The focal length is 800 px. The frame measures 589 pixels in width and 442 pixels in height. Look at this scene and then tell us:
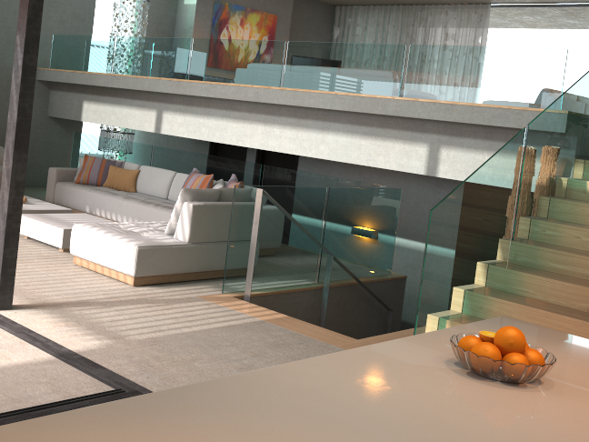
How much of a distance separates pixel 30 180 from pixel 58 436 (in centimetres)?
1192

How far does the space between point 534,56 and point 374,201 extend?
7.39ft

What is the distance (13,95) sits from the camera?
555cm

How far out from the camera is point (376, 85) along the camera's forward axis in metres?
8.71

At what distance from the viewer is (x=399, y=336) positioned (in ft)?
21.6

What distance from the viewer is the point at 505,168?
6.27m

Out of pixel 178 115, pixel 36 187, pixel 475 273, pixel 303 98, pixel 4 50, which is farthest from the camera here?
pixel 36 187

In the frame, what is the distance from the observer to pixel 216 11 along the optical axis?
1466 cm

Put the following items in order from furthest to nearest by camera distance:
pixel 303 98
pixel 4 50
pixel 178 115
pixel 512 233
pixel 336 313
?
pixel 4 50, pixel 178 115, pixel 303 98, pixel 336 313, pixel 512 233

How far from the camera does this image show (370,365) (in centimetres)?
251

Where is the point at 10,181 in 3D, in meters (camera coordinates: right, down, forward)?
(-2.02, -0.28, 5.58)

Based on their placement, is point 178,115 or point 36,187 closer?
point 178,115

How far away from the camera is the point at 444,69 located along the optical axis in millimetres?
8189

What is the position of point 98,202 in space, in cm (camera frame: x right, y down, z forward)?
(-249, -23, 1007)

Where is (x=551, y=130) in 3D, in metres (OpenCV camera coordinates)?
(2.11, -0.75, 6.79)

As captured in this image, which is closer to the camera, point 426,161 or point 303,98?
point 426,161

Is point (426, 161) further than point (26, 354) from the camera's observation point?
Yes

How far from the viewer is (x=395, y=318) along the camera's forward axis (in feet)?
30.6

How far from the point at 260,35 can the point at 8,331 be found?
11330 millimetres

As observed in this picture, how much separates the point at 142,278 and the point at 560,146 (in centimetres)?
376

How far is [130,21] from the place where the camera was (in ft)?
43.1

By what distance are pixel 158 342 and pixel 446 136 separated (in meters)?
4.09

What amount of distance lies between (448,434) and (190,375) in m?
3.11
